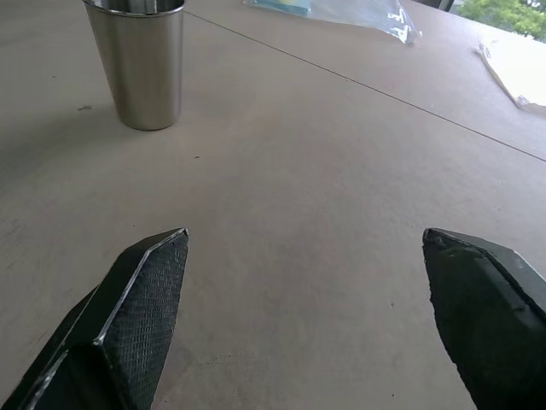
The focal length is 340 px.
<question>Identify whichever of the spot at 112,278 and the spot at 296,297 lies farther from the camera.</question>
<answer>The spot at 296,297.</answer>
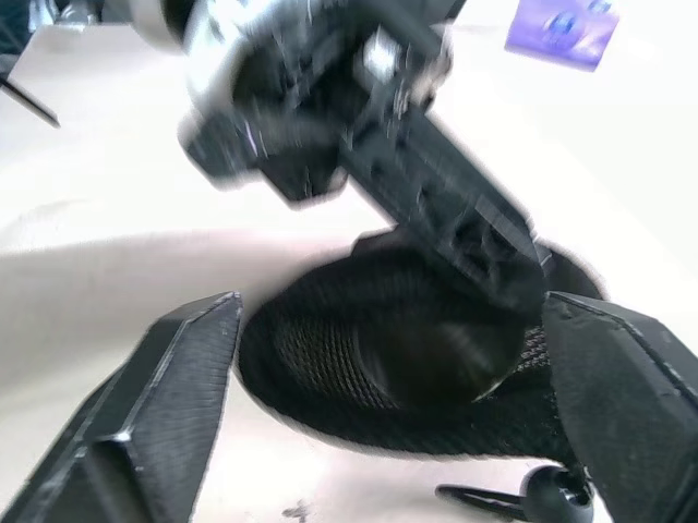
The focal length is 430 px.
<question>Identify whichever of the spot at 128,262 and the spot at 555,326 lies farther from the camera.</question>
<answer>The spot at 128,262.</answer>
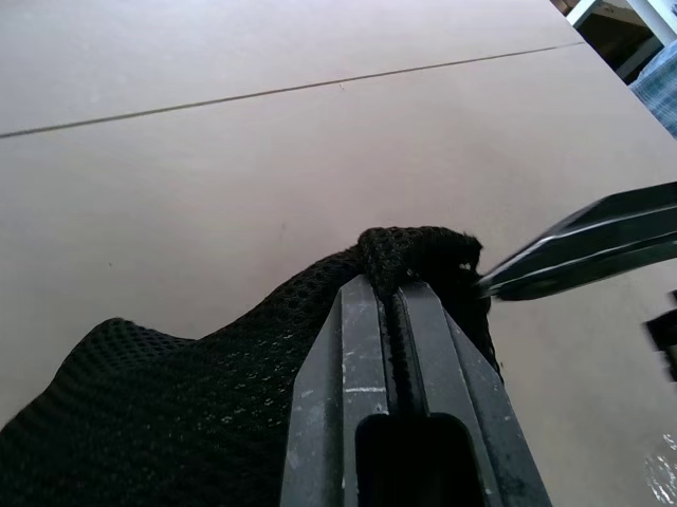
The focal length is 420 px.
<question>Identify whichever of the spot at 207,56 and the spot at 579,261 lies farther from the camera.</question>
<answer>The spot at 207,56.</answer>
